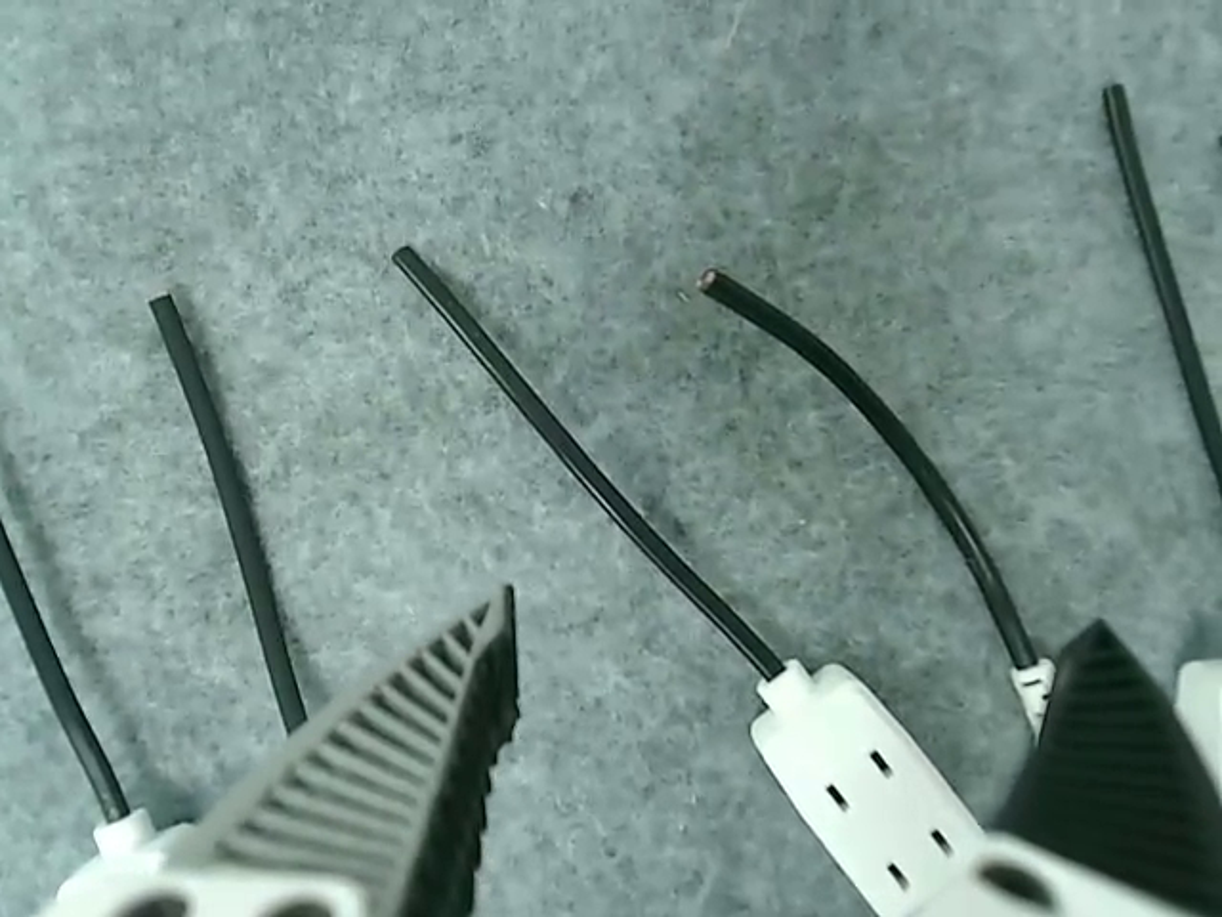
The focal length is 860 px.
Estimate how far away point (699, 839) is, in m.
0.21
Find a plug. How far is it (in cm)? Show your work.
Position in the image: (854, 774)
Edges: (806, 821), (912, 739)
Size in pixels = sqrt((912 - 806)^2 + (821 - 739)^2) = 134 px
True size ≈ 2.8 cm
Depth = focal length * true size / size in pixels = 860 * 2.8 / 134 = 18.0 cm
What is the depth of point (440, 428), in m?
0.20
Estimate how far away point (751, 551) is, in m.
0.20
